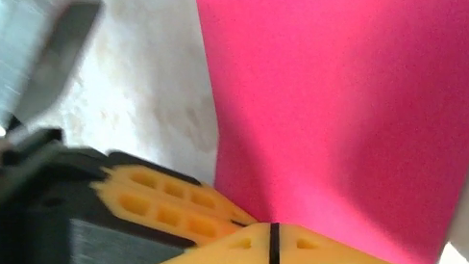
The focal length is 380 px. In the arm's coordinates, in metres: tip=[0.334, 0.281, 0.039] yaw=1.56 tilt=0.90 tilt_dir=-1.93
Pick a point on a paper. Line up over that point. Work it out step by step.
Paper: pixel (356, 49)
Spot straight below the gripper: (351, 207)
Offset right in the picture ~ 0.000 m
Offset up in the picture ~ 0.046 m
Picture right, in the arm's axes = (cos(yaw), sin(yaw)) = (cos(1.56), sin(1.56)) = (0.011, 1.000)
Picture up, in the arm's axes = (-sin(yaw), cos(yaw)) = (-1.000, 0.011)
Move = offset right * picture right + offset up * picture up = 0.000 * (0.011, 1.000) + 0.046 * (-1.000, 0.011) = (-0.046, 0.001) m
Goal = tip + move = (0.334, 0.281) + (-0.046, 0.001) = (0.288, 0.282) m
Length of the move = sqrt((-0.046)**2 + 0.001**2) = 0.046 m
Lined up before the move (within 0.02 m)? 0.046 >= 0.02, so no
